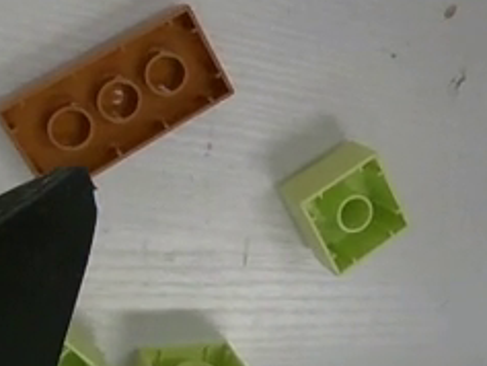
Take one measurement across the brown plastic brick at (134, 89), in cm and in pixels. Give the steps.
Real size ≈ 6.4 cm
Opposite edges: (21, 152), (210, 48)
Size in the image = √((210 - 21)² + (152 - 48)²) = 216 px
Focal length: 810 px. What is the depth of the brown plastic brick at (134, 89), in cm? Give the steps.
Distance = focal length × real size / size in the image = 810 × 6.4 / 216 = 24.0 cm
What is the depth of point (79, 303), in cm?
25.5
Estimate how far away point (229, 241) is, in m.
0.275
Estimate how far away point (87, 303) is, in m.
0.256
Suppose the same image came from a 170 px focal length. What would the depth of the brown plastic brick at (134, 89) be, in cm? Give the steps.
Distance = focal length × real size / size in the image = 170 × 6.4 / 216 = 5.0 cm
